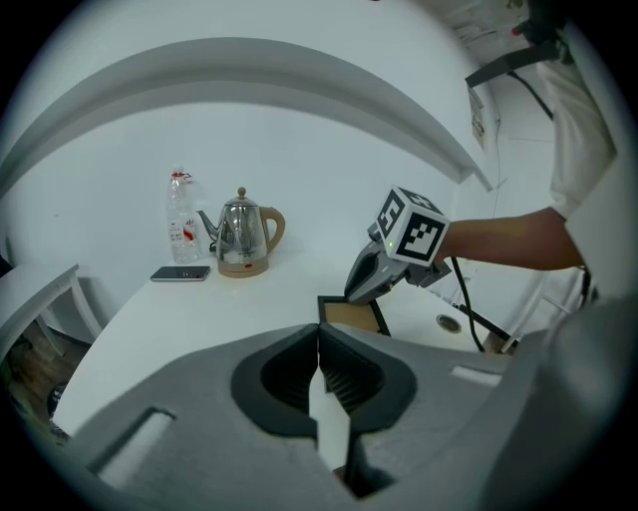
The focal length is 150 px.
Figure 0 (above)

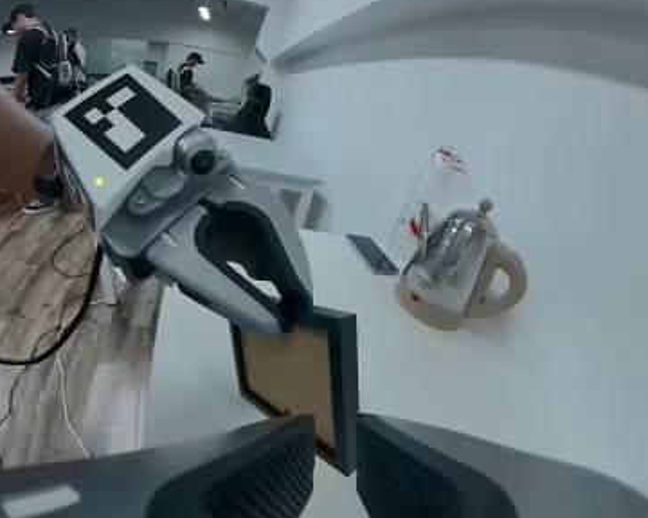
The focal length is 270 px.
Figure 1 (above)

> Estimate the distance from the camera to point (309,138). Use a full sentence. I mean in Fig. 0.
The distance from the camera to point (309,138) is 486 mm.
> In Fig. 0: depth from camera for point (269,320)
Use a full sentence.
Relative to the camera, point (269,320) sits at a depth of 260 mm.
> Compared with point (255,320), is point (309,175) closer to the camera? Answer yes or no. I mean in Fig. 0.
No
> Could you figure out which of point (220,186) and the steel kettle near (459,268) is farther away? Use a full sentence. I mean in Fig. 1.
From the camera's viewpoint, the farther of point (220,186) and the steel kettle near (459,268) is the steel kettle near (459,268).
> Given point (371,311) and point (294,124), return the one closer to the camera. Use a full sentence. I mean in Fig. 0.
Of point (371,311) and point (294,124), nearest the camera position is point (371,311).
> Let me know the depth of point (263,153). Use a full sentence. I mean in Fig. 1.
The camera depth at point (263,153) is 1441 mm.
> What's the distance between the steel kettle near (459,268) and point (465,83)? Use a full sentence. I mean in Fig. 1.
A string stretched from the steel kettle near (459,268) to point (465,83) would measure 545 mm.
